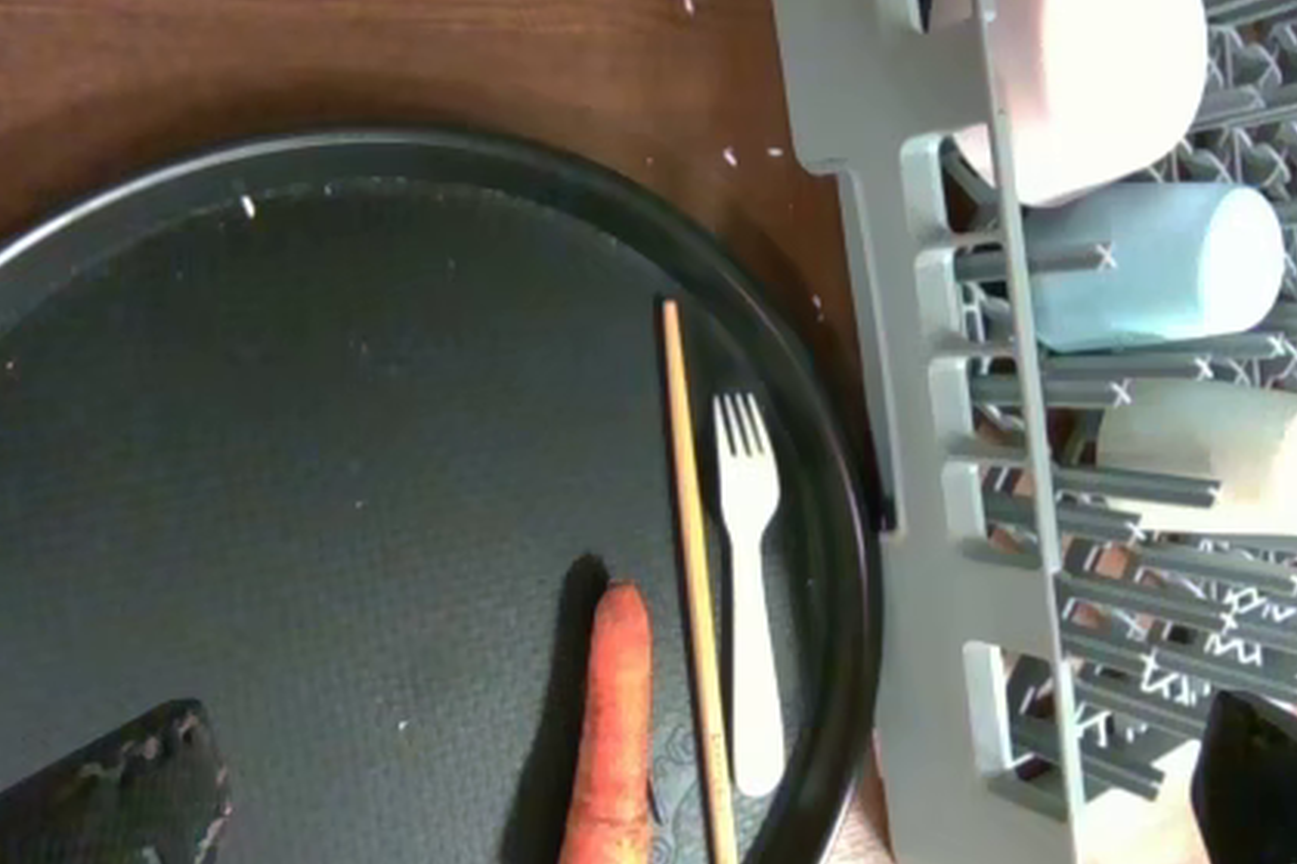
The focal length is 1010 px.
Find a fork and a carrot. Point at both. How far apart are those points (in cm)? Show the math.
Fork: pixel (747, 456), depth ~ 39.0 cm
Carrot: pixel (608, 831), depth ~ 34.8 cm
Offset in the image plane ~ 13.7 cm
Depth offset = 39.0 - 34.8 = 4.2 cm
Distance = sqrt(offset in the image plane**2 + depth offset**2) = sqrt(13.7**2 + 4.2**2) = 14.3 cm
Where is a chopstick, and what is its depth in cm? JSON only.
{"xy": [670, 311], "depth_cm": 37.7}
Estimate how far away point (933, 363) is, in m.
0.373
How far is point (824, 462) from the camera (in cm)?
40.6
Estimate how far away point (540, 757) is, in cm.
36.1
